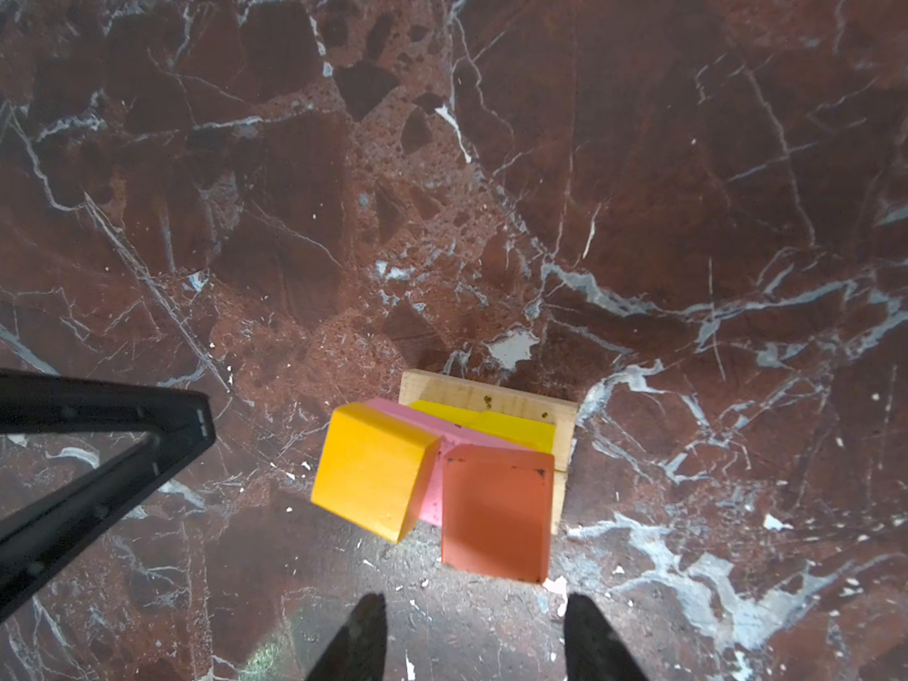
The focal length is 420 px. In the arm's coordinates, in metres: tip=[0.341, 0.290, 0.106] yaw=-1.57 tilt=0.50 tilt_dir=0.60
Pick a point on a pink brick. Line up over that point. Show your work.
Pink brick: at (454, 435)
Spot straight below the gripper: (487, 569)
Error right in the image ≈ -0.015 m
Error up in the image ≈ 0.030 m
Image right, in the arm's axes = (cos(yaw), sin(yaw)) = (cos(-1.57), sin(-1.57)) = (0.001, -1.000)
Image up, in the arm's axes = (-sin(yaw), cos(yaw)) = (1.000, 0.001)
Move = error right * image right + error up * image up = -0.015 * (0.001, -1.000) + 0.030 * (1.000, 0.001) = (0.030, 0.015) m
New position = tip + move = (0.341, 0.290) + (0.030, 0.015) = (0.371, 0.305) m
Length of the move = sqrt(0.030^2 + 0.015^2) = 0.034 m
Lined up already (within 0.02 m)? 0.034 >= 0.02, so no
